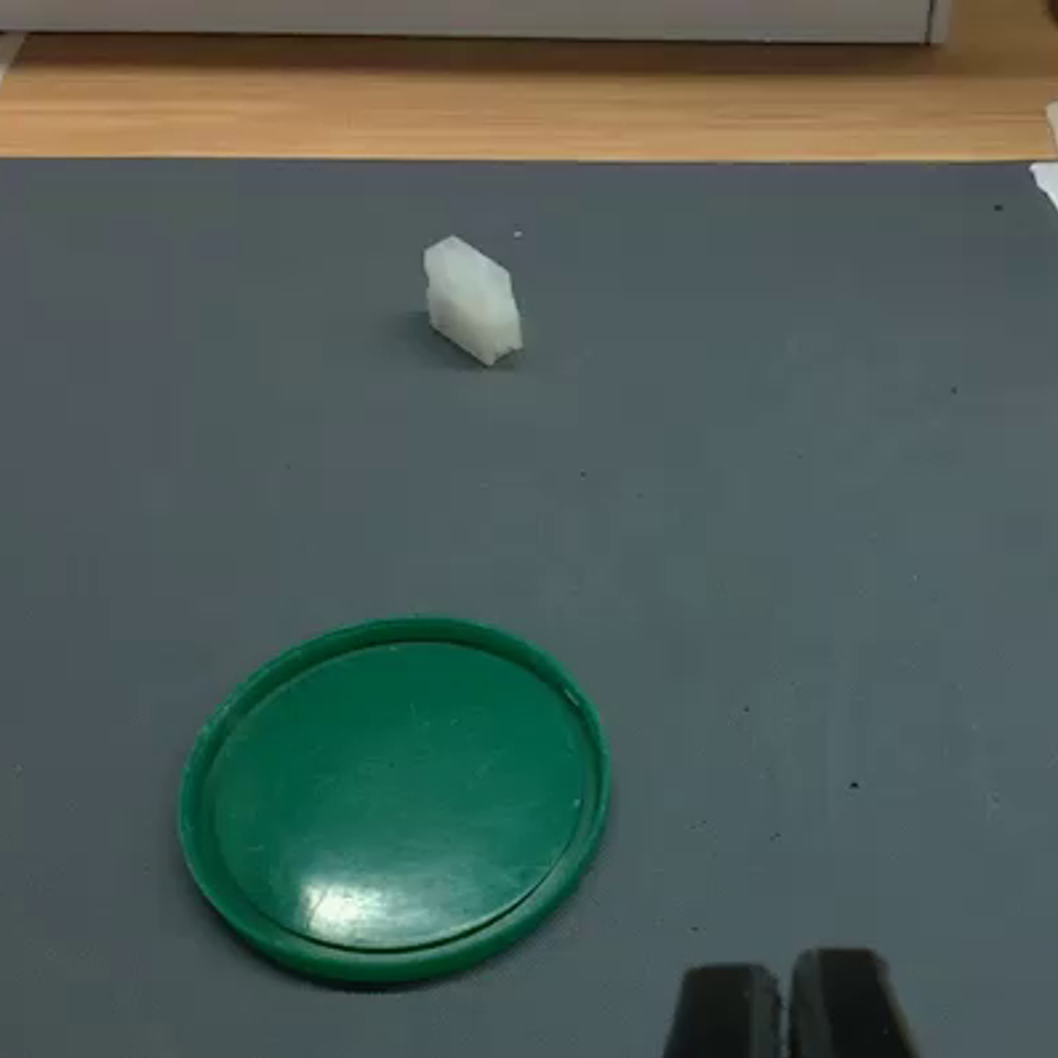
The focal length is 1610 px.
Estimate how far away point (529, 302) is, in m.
0.433
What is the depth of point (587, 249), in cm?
44.6
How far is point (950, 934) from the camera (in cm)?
31.0
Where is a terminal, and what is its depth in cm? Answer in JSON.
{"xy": [470, 299], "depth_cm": 41.6}
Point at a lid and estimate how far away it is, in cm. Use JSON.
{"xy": [393, 795], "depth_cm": 32.9}
